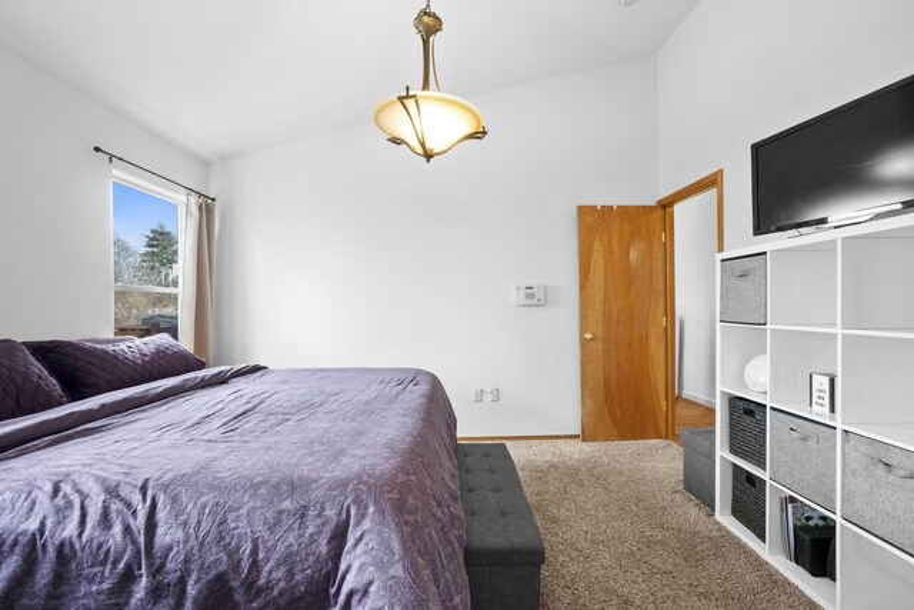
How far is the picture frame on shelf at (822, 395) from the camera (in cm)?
171.8
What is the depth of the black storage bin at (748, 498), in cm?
210.6
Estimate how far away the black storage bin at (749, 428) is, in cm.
208.9
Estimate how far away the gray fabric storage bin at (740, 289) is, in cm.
207.0
